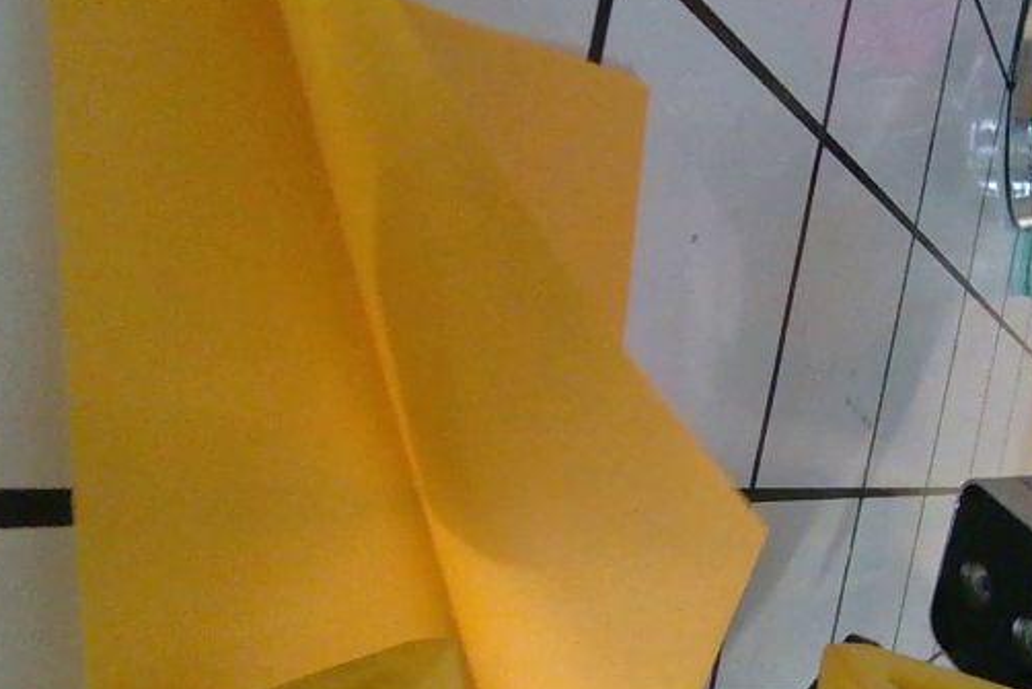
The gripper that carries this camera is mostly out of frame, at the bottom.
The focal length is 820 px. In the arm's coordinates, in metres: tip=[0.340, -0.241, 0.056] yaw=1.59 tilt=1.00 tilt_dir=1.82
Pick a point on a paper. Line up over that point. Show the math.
Paper: pixel (371, 426)
Spot straight below the gripper: (375, 575)
Offset right in the picture ≈ 0.001 m
Offset up in the picture ≈ 0.023 m
Picture right, in the arm's axes = (cos(yaw), sin(yaw)) = (cos(1.59), sin(1.59)) = (-0.019, 1.000)
Picture up, in the arm's axes = (-sin(yaw), cos(yaw)) = (-1.000, -0.019)
Move = offset right × picture right + offset up × picture up = 0.001 × (-0.019, 1.000) + 0.023 × (-1.000, -0.019) = (-0.023, 0.001) m
New position = tip + move = (0.340, -0.241) + (-0.023, 0.001) = (0.317, -0.240) m
Length of the move = √((-0.023)² + 0.001²) = 0.023 m
Lined up already (within 0.02 m)? 0.023 ≥ 0.02, so no
